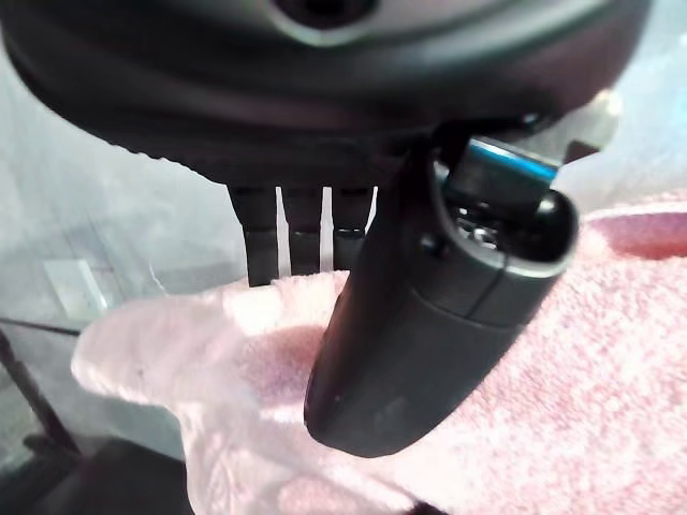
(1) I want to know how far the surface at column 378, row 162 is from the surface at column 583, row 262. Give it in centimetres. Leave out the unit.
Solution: 8
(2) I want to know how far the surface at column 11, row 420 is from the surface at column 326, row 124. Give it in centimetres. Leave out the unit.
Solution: 99
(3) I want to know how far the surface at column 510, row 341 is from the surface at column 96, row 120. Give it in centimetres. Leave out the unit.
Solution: 8
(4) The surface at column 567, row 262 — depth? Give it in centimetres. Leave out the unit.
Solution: 5
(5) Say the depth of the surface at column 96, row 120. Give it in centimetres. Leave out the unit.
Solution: 5
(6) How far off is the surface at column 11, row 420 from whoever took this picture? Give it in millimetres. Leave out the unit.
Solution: 669
